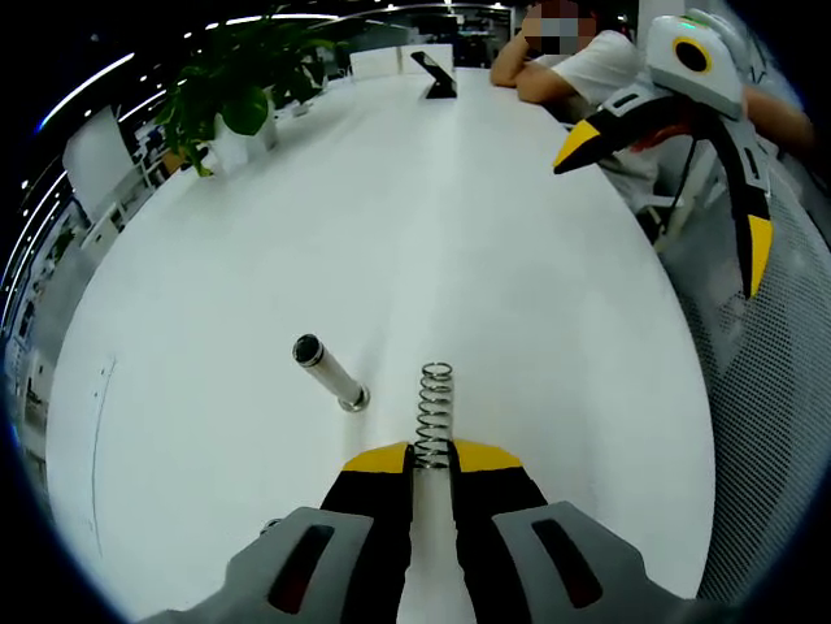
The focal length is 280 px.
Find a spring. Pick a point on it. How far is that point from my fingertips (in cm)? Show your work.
Where the fingertips would meet: at (434, 445), depth: about 11.6 cm
Spring: at (436, 373), depth: about 14.5 cm
Forward = object depth - fingertip depth = 14.5 - 11.6 = 2.9 cm
Right of the fingertips: about 0.2 cm
Down from the fingertips: about -2.8 cm
Straight-line distance = sqrt(forward^2 + right^2 + down^2) = sqrt(2.9^2 + 0.2^2 + (-2.8)^2) = 4.0 cm
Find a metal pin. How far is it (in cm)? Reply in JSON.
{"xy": [309, 354], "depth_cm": 9.1}
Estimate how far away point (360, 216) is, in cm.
22.8
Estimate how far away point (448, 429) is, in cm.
12.9
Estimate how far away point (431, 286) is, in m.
0.18
